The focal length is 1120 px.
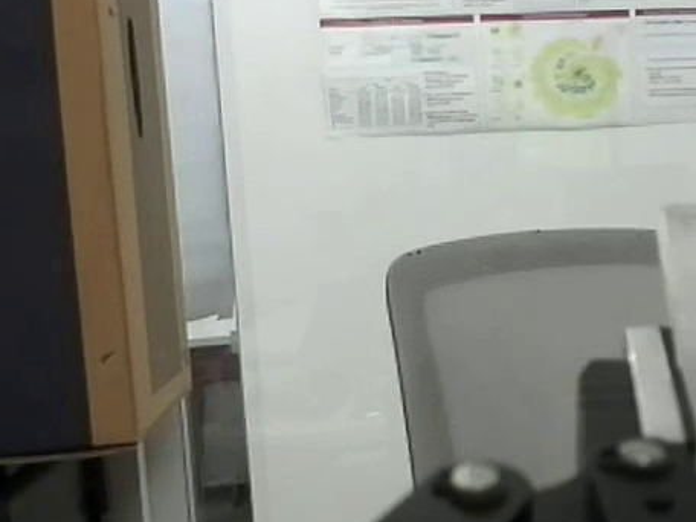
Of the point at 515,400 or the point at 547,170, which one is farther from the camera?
the point at 547,170

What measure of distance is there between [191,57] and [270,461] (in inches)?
40.14

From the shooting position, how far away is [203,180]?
2.832m

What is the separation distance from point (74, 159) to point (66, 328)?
0.149 m

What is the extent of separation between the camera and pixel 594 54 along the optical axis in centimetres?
286.5

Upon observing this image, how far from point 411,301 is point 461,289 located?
0.206 feet

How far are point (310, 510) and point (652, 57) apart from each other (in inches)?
58.21

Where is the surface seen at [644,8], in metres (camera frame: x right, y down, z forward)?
(0.773, -0.662, 2.861)

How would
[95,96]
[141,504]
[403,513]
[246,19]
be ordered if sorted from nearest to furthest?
[403,513], [95,96], [141,504], [246,19]

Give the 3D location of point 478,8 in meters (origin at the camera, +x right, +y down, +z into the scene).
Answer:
(0.334, -0.642, 2.849)

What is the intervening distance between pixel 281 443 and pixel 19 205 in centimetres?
193.4

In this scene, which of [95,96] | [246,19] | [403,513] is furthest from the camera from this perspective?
[246,19]

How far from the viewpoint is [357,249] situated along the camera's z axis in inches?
113.26

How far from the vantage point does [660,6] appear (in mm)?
2862

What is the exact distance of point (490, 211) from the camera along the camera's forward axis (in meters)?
2.885

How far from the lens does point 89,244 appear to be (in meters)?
1.037

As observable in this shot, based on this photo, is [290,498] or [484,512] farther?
[290,498]

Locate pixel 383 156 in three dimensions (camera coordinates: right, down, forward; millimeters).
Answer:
(96, -264, 2865)

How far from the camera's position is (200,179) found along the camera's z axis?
2834mm

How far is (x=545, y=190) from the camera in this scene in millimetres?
2885

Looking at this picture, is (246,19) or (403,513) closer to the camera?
(403,513)

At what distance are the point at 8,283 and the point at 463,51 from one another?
78.30 inches

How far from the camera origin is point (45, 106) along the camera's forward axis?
103.7cm
